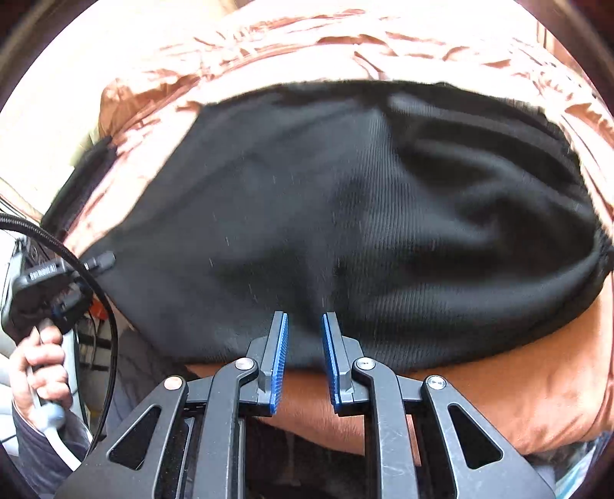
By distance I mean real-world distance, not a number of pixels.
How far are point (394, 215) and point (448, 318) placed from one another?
2.98 inches

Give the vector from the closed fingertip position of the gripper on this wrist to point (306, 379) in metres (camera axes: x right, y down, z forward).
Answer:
(0.001, 0.033, 0.010)

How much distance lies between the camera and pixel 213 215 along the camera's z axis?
20.9 centimetres

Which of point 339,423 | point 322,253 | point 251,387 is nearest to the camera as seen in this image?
point 251,387

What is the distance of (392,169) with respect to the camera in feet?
0.557

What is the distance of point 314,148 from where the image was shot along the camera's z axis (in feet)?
0.663

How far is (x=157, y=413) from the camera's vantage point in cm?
5.5

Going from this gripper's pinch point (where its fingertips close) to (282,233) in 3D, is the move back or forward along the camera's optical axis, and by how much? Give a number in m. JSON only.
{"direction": "forward", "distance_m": 0.046}

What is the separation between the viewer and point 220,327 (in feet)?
0.525

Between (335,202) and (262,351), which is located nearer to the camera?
(262,351)

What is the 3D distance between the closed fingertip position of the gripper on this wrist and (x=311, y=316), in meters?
0.022

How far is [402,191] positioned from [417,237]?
0.041 meters

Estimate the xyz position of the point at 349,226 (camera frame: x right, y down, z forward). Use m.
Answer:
(0.031, -0.026, 0.160)

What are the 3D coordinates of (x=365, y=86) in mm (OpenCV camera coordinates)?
(68, -198, 210)

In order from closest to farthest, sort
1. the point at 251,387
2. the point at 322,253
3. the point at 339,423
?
the point at 251,387, the point at 339,423, the point at 322,253

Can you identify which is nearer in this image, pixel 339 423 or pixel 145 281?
pixel 339 423

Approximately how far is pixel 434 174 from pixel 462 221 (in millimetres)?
41

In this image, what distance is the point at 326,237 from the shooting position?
164mm

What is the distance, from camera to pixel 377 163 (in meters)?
0.176

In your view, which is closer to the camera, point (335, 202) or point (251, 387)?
point (251, 387)

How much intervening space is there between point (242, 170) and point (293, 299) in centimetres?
14.2

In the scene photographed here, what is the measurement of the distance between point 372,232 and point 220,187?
155 mm

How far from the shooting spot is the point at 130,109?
0.457 m

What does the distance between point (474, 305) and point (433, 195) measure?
0.081 meters

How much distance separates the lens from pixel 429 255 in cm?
13.8

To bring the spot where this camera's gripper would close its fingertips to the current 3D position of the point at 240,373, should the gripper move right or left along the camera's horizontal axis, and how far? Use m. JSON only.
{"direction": "left", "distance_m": 0.022}

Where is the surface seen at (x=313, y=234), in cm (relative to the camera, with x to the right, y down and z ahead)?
(0.7, -2.1, 16.8)
